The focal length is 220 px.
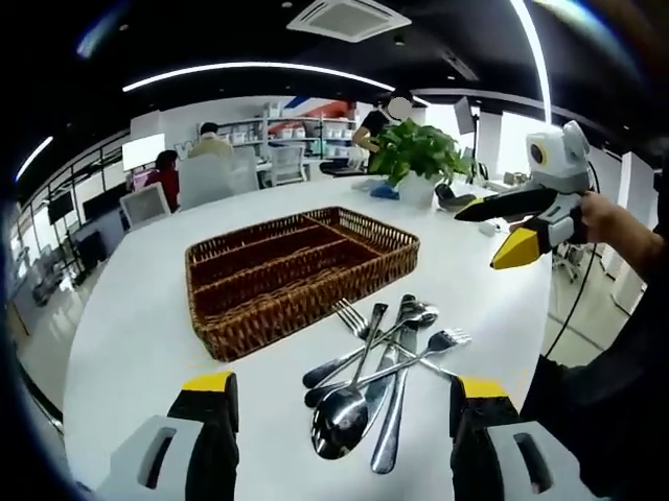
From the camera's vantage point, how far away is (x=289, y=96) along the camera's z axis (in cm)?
340.9

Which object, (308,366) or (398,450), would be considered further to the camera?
(308,366)

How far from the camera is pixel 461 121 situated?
161.9 cm

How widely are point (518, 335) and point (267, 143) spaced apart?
447.4 cm

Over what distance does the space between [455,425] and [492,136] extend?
566.8 cm

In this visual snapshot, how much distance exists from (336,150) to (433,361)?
5.04 meters

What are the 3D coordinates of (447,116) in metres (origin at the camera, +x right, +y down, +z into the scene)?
(2.456, -3.671, 3.970)

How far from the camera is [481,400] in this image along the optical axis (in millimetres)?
68

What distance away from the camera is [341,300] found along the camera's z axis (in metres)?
0.28

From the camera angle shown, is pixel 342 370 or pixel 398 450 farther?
pixel 342 370

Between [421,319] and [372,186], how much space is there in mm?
792

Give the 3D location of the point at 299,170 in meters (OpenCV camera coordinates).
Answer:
(-0.615, -1.288, 2.662)

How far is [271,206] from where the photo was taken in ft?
2.34

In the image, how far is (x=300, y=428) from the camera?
0.489ft

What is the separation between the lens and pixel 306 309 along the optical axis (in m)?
0.25

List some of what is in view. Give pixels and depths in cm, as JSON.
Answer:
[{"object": "potted plant", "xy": [418, 157], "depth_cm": 63.0}, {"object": "brown wicker basket", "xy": [274, 330], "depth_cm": 22.6}]

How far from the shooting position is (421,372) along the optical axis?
201 millimetres

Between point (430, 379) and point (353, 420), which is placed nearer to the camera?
point (353, 420)
